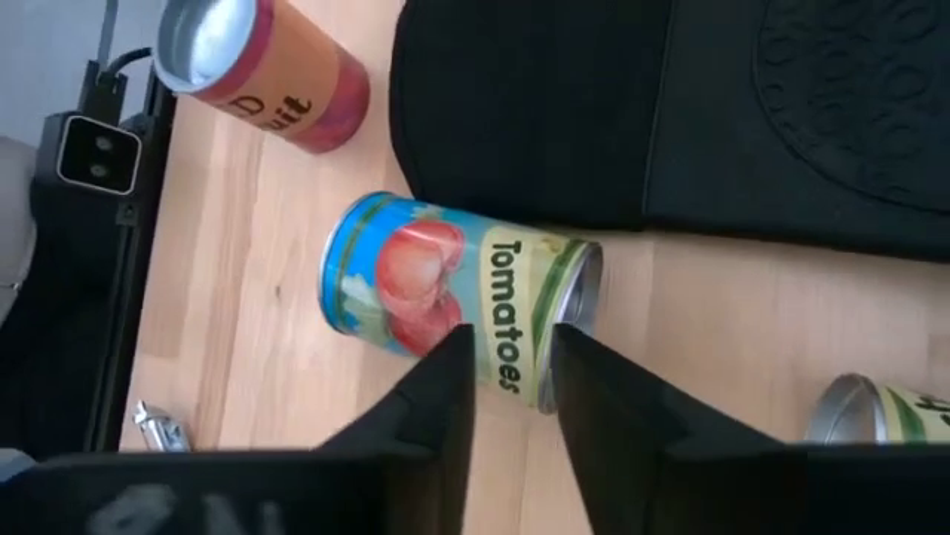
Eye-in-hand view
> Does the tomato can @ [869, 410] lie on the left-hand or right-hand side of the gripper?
Right
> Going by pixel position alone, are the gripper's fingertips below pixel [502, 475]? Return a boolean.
False
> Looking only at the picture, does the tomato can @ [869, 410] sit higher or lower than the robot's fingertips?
Lower
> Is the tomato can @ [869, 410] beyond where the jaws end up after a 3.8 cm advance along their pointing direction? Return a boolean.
False
